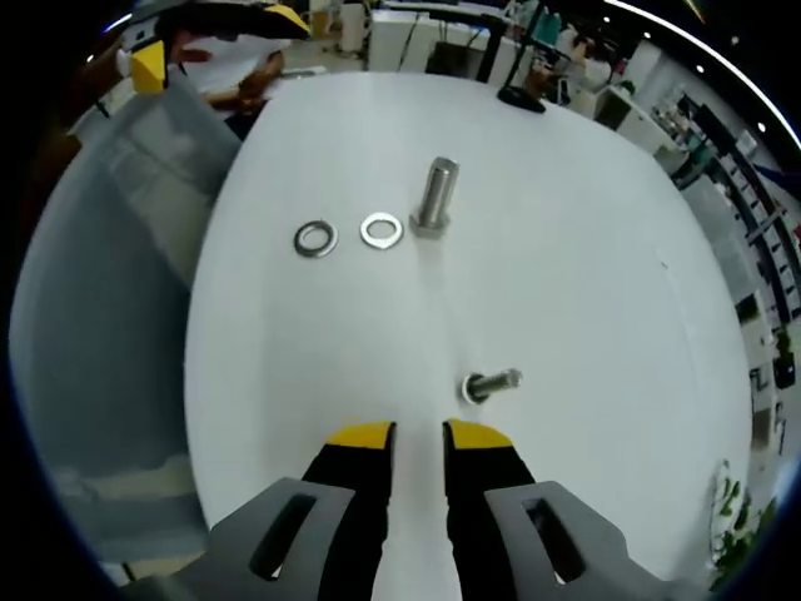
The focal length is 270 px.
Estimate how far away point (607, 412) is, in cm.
17.0
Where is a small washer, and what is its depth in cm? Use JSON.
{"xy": [379, 218], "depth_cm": 21.3}
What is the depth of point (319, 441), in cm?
14.2
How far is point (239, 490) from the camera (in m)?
0.116
